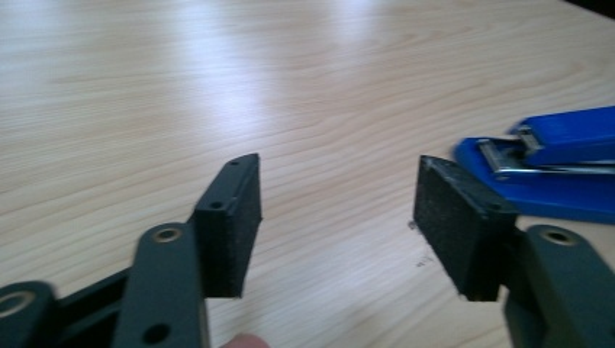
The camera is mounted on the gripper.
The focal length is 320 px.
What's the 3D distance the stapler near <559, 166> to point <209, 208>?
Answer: 17.8 cm
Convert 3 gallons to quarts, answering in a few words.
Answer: 12 quarts
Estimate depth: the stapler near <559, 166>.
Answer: 16.2 cm
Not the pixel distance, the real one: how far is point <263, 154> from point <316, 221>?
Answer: 5.2 cm
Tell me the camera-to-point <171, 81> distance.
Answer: 21.5 cm
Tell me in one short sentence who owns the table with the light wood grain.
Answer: I can't tell from the photo who owns the table.
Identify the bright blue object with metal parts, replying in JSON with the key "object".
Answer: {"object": "stapler"}
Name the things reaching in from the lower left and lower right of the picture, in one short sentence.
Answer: They are the black jaws of a gripper.
